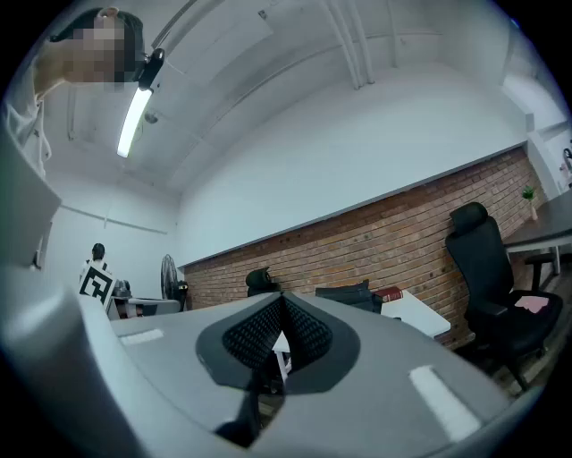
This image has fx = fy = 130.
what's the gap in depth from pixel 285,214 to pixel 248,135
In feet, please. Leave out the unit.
1.9
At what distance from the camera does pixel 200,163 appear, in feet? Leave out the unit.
6.7
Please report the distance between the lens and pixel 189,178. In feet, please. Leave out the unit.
7.5
